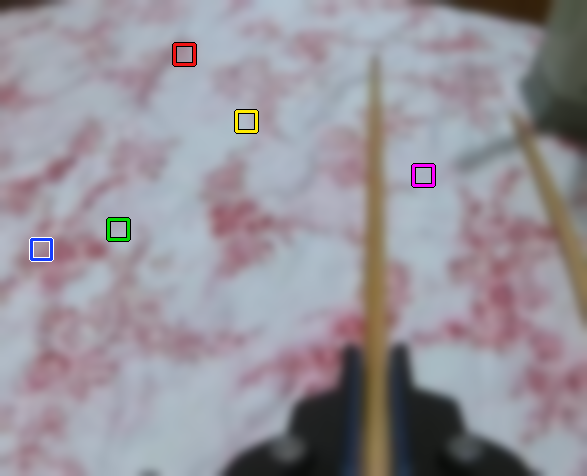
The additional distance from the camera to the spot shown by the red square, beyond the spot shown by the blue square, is 0.09 meters.
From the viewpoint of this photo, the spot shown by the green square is 0.16 meters away.
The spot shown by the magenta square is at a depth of 0.18 meters.
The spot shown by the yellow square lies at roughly 0.20 meters from the camera.
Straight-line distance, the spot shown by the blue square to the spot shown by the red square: 0.14 meters.
